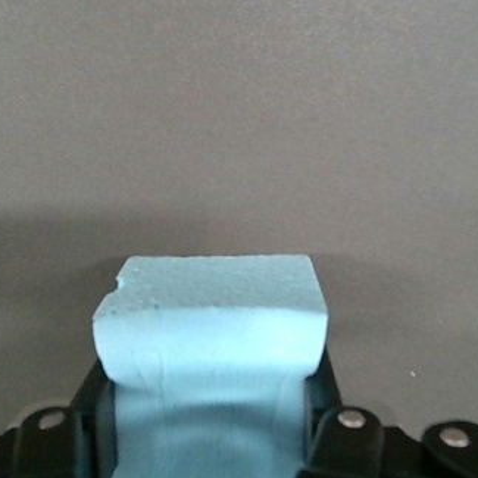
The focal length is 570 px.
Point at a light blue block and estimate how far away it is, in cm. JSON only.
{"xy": [209, 341], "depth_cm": 13.2}
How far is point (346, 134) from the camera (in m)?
0.207
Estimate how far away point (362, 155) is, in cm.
20.9
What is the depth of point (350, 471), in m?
0.096
